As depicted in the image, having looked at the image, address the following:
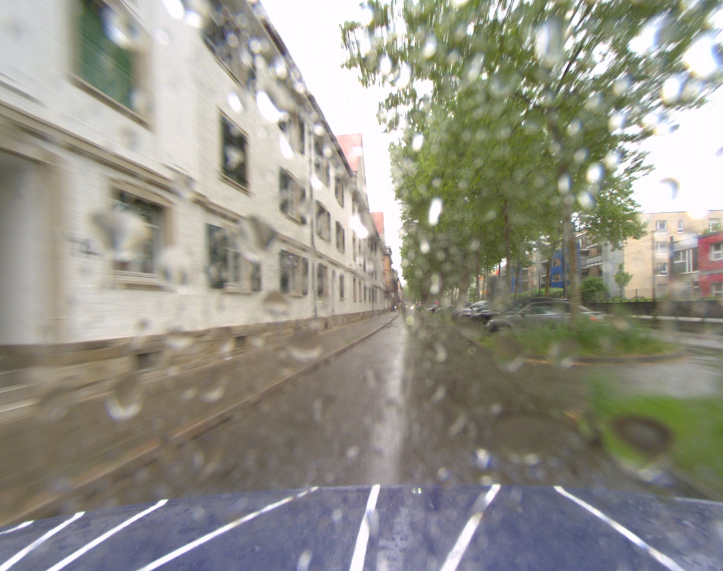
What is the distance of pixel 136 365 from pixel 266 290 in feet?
17.2

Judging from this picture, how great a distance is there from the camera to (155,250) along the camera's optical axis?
7212 mm

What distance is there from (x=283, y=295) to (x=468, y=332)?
9.37m

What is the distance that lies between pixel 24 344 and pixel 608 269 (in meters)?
55.6

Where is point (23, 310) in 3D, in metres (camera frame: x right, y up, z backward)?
(-4.67, -0.37, -5.12)

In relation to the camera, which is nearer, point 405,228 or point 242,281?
point 242,281

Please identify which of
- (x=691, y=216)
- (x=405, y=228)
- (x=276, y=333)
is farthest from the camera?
(x=691, y=216)

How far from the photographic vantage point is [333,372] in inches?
337

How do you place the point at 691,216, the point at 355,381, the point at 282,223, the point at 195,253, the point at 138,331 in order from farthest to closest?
the point at 691,216
the point at 282,223
the point at 195,253
the point at 355,381
the point at 138,331

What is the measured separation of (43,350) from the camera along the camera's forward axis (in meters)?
5.01

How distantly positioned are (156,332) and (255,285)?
4142mm

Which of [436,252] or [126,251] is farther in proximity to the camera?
[436,252]

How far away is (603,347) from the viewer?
27.4ft

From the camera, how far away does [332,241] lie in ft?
65.1

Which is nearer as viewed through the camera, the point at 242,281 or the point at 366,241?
the point at 242,281

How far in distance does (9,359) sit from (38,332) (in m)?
0.64

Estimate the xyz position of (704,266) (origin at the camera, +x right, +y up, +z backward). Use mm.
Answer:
(32023, 1723, -31784)

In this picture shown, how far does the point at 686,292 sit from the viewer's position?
30.6 m

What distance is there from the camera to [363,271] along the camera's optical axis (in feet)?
103

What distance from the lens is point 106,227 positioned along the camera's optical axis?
598 centimetres

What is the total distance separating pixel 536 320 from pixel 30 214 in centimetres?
1298

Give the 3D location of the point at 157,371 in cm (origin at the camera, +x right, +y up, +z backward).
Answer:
(-384, -164, -681)

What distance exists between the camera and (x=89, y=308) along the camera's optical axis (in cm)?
564
